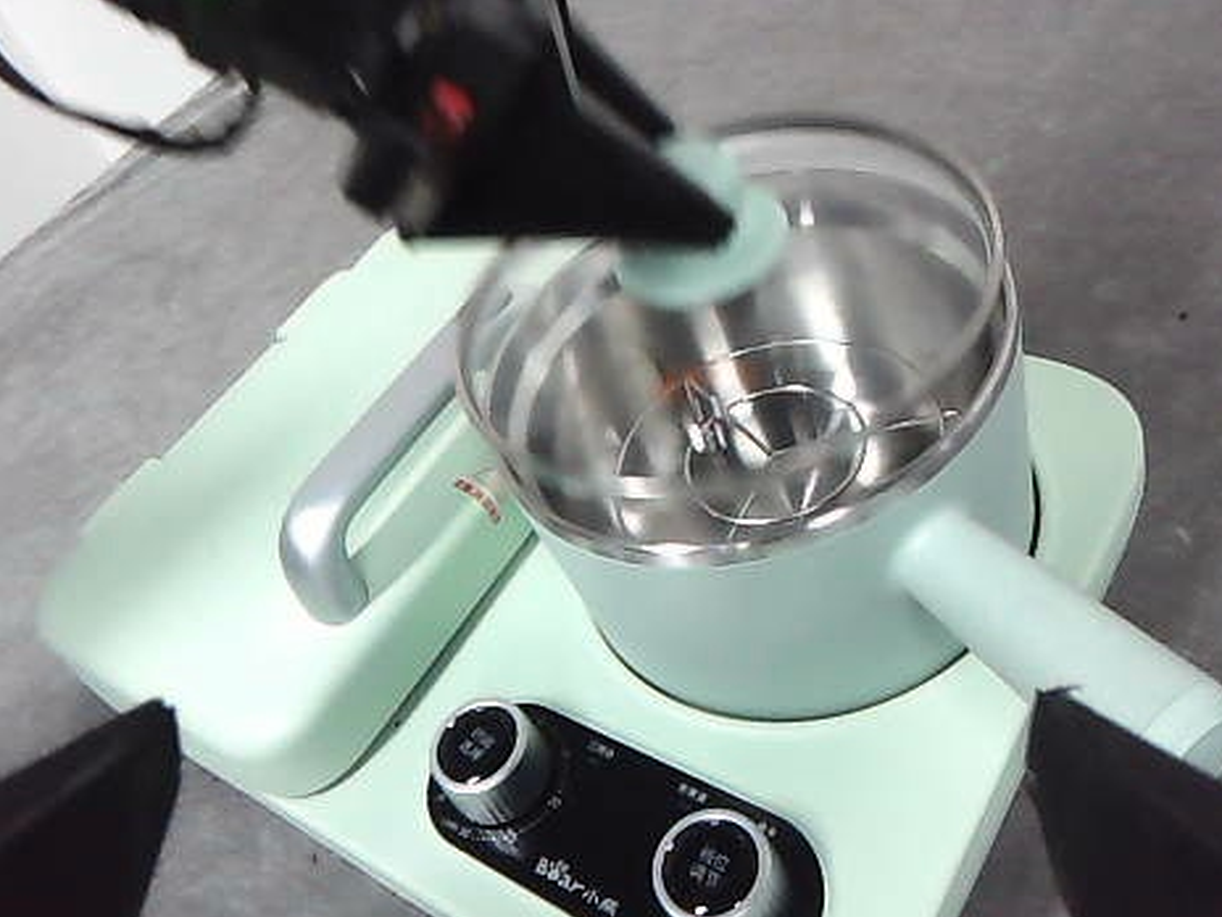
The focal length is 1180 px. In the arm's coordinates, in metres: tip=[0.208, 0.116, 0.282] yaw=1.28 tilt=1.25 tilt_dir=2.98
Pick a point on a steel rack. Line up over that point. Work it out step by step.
Steel rack: pixel (754, 441)
Spot straight below the gripper: below the picture
Offset right in the picture ≈ -0.004 m
Offset up in the picture ≈ 0.193 m
Picture right, in the arm's axes = (cos(yaw), sin(yaw)) = (cos(1.28), sin(1.28)) = (0.287, 0.958)
Picture up, in the arm's axes = (-sin(yaw), cos(yaw)) = (-0.958, 0.287)
Move = offset right × picture right + offset up × picture up = -0.004 × (0.287, 0.958) + 0.193 × (-0.958, 0.287) = (-0.186, 0.052) m
New position = tip + move = (0.208, 0.116) + (-0.186, 0.052) = (0.022, 0.168) m
Distance to move = √((-0.186)² + 0.052²) = 0.193 m
Lined up to begin with (within 0.02 m)? 0.193 ≥ 0.02, so no
